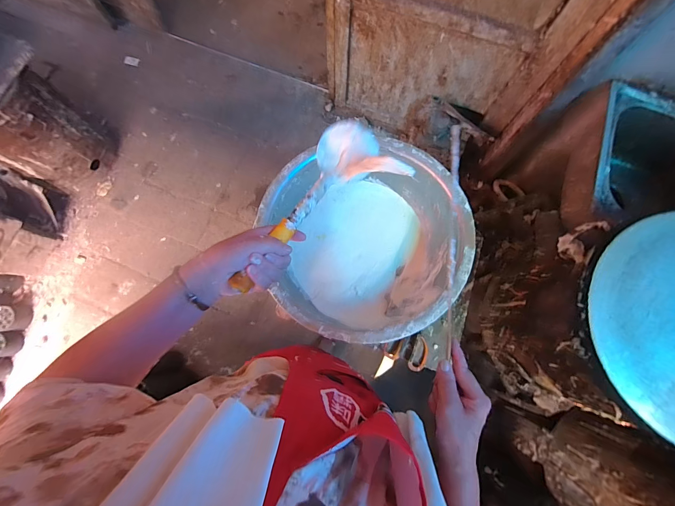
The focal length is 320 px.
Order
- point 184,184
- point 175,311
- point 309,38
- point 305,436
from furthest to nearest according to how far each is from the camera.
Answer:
point 309,38
point 184,184
point 175,311
point 305,436

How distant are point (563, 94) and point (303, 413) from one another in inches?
41.98

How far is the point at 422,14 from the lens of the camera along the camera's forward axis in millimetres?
976

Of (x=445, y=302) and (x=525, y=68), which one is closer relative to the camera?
(x=445, y=302)

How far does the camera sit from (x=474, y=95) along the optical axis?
1.182 meters

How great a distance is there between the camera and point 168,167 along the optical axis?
1.500 m

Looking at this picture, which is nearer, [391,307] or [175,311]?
[175,311]

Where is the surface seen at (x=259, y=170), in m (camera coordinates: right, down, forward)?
(-0.370, -0.389, 1.472)

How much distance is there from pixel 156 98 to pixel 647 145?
2.047m

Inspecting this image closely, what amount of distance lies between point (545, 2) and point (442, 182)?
56.2 cm

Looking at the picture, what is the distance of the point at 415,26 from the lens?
1021 millimetres

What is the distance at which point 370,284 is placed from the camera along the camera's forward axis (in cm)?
86.3

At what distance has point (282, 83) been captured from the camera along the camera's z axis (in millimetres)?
1560

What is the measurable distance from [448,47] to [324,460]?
122.0cm

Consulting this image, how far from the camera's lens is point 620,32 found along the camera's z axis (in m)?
0.728

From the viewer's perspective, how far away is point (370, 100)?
1.407m

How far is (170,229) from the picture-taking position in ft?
4.693

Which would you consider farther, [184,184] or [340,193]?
[184,184]

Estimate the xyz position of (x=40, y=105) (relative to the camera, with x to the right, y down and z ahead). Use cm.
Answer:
(-109.3, -54.4, 111.5)

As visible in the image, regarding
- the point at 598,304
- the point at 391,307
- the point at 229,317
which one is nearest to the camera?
the point at 598,304

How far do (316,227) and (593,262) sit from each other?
2.008 ft

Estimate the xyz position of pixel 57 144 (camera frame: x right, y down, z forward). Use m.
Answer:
(-1.135, -0.441, 1.233)

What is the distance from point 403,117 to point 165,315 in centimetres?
135.5
